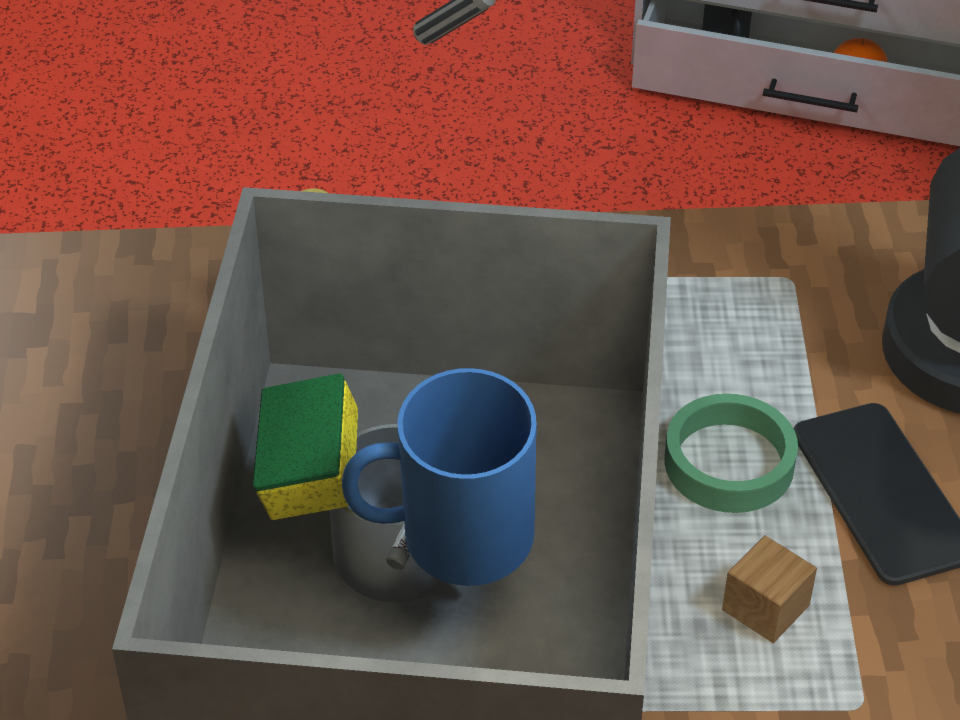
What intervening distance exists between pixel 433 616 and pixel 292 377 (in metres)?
0.249

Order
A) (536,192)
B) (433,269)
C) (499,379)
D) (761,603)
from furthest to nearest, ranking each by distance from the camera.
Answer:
(536,192)
(433,269)
(761,603)
(499,379)

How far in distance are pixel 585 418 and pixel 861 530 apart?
0.219 meters

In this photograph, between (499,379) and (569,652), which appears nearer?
(499,379)

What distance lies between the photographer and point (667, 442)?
144.3cm

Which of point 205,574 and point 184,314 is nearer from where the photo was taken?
point 205,574

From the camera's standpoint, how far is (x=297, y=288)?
57.76 inches

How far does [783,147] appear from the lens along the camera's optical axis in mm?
2864

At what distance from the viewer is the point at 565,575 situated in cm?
138.5

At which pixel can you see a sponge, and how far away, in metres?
(304,445), 1.311 metres

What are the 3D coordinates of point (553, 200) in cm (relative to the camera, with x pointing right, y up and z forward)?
(10.2, 22.0, 278.2)

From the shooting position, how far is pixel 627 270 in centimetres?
142.1

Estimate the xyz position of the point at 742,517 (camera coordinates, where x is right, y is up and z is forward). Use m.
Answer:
(0.186, -0.112, 1.425)

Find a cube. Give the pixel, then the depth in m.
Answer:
[769,588], 1.327 m

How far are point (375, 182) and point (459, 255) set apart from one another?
1398 mm

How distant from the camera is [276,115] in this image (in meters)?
2.911

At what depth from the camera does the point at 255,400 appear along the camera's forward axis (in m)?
1.476

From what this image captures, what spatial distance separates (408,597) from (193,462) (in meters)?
0.188

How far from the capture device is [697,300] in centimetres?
158.0
